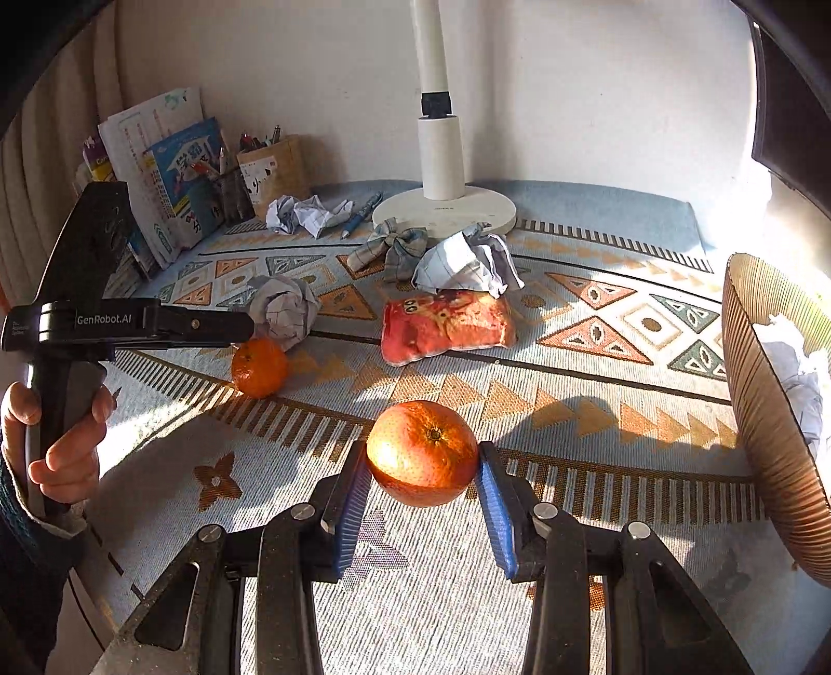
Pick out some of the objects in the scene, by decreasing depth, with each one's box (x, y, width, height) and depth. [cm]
blue book: [144, 118, 80, 130]; 38.2 cm
brown pen holder: [237, 136, 73, 84]; 34.4 cm
crumpled white paper: [266, 195, 88, 43]; 33.4 cm
crumpled white paper: [239, 275, 81, 77]; 19.9 cm
red snack packet: [381, 290, 135, 76]; 19.1 cm
crumpled white paper: [412, 223, 113, 75]; 18.3 cm

